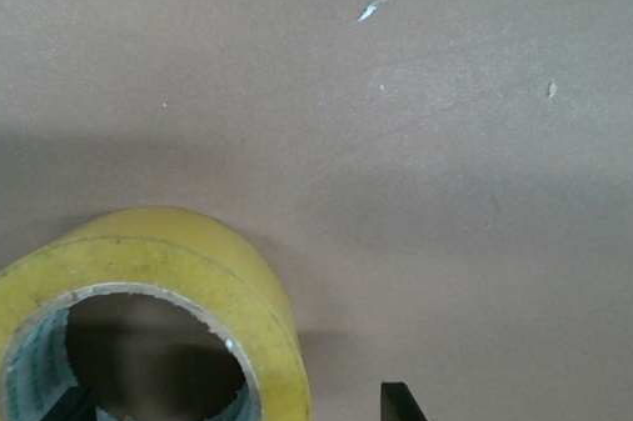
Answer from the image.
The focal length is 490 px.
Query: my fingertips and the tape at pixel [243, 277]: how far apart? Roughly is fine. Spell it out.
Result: fifty-three millimetres
